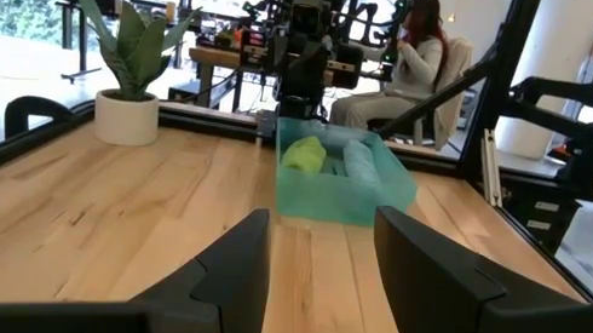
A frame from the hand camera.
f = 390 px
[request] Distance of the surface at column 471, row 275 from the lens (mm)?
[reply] Approximately 67 millimeters.
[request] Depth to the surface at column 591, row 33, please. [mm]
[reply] Depth: 3414 millimeters.
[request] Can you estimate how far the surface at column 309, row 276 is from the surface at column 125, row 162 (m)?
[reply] Looks like 0.327 meters.
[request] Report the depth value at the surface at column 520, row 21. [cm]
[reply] It's 69.3 centimeters away.
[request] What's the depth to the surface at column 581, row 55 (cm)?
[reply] Roughly 347.0 centimeters from the viewpoint.
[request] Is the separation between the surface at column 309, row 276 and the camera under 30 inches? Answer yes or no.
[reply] yes
